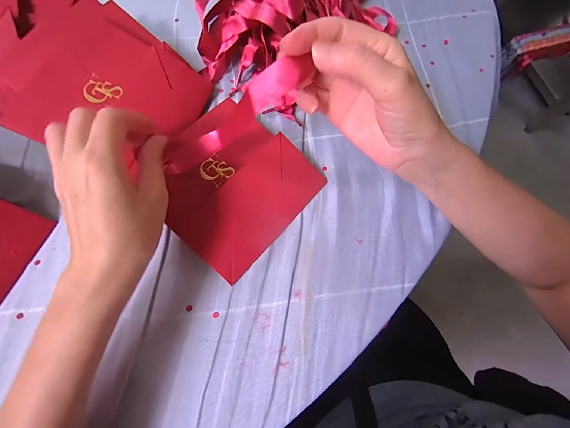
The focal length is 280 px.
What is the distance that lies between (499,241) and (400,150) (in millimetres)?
140

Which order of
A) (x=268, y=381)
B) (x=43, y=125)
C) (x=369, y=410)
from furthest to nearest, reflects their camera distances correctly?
(x=369, y=410) > (x=43, y=125) > (x=268, y=381)

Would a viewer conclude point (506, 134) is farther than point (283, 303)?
Yes

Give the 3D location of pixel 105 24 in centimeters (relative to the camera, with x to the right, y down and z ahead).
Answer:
(-18.4, -19.4, 28.6)

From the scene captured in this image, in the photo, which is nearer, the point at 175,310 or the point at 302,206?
the point at 175,310

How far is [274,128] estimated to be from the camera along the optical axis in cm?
31.4

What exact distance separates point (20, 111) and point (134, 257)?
0.203 m

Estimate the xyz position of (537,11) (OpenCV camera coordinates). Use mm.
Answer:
(1337, -1074, 1482)

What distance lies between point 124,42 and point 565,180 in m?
1.681

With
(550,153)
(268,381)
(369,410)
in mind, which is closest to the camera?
(268,381)

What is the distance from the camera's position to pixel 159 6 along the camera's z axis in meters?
0.374

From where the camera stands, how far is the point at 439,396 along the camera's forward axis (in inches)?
12.95

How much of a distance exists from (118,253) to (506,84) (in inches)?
75.05

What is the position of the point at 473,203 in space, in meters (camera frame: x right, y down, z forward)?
(0.154, -0.009, 0.229)

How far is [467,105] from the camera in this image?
32.5cm

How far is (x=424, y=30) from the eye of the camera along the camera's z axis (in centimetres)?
36.6

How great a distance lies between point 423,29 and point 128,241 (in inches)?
16.78

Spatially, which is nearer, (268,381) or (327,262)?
(268,381)

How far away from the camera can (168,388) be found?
0.228 m

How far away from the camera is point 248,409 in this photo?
22.4cm

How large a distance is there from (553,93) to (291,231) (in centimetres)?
148.2

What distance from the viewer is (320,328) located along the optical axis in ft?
0.803

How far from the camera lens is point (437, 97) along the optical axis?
13.05 inches
